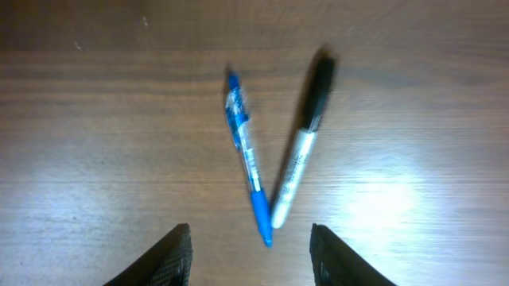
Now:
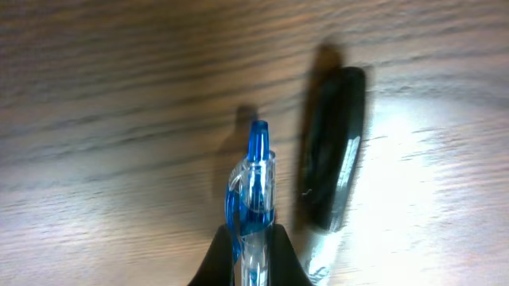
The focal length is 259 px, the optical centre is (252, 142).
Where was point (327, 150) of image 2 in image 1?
[314, 88]
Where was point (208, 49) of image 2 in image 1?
[271, 40]
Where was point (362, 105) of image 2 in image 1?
[330, 70]
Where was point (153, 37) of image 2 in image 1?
[250, 32]
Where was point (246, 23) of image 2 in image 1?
[288, 32]
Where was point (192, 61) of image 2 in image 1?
[263, 44]
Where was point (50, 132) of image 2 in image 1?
[194, 66]
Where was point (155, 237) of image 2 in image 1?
[223, 132]
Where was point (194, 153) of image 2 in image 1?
[254, 87]
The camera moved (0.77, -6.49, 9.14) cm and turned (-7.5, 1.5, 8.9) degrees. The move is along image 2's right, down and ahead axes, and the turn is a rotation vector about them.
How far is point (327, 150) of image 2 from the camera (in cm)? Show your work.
Match in image 1: (314, 88)
Lens distortion: small
Without the rotation = (314, 88) rotated by (7.5, -1.5, -8.9) degrees = (297, 43)
Parallax in y = 43 − 150 = -107 px
Pixels from centre = 43 − 142 = -99 px
Depth = (focal length × move down − pixels from centre × move ahead) ÷ parallax = (259 × (-6.49) − (-99) × 9.14) ÷ (-107) = (-1680.91 − (-904.86)) ÷ (-107) = -776.05 ÷ (-107) = 7.3 cm
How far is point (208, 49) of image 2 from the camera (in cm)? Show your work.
Match in image 1: (271, 40)
Lens distortion: small
Without the rotation = (271, 40) rotated by (7.5, -1.5, -8.9) degrees = (245, -3)
Parallax in y = -3 − 49 = -52 px
Pixels from centre = -3 − 142 = -145 px
Depth = (focal length × move down − pixels from centre × move ahead) ÷ parallax = (259 × (-6.49) − (-145) × 9.14) ÷ (-52) = (-1680.91 − (-1325.3)) ÷ (-52) = -355.61 ÷ (-52) = 6.8 cm
